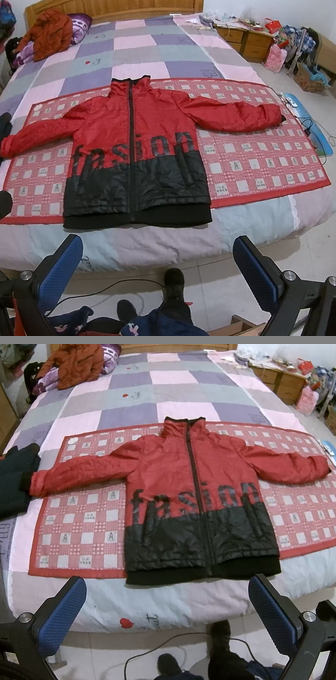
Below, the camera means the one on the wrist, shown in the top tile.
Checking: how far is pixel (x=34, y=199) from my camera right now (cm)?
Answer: Roughly 49.6cm.
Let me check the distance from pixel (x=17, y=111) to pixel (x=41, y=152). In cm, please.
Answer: About 51.4cm apart.
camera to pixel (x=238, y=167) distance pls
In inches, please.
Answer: The depth is 22.0in.
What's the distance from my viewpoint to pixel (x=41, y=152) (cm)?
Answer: About 58.4cm from the camera.
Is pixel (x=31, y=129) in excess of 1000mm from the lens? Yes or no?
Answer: no
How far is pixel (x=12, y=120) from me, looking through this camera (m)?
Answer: The camera is 0.721m from pixel (x=12, y=120).
